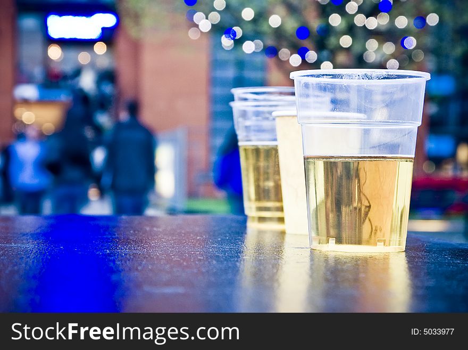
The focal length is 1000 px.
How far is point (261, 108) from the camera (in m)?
0.766
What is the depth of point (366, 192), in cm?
64.7
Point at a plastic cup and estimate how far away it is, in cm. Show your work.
Pixel: (359, 154)
Opposite edges: (357, 250), (360, 69)
Span in pixels = √((360 − 357)² + (250 − 69)²) = 181 px
Real span ≈ 11.8 cm
Distance from the camera = focal length × real span / span in pixels = 1000 × 11.8 / 181 = 65.2 cm
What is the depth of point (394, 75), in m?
0.650
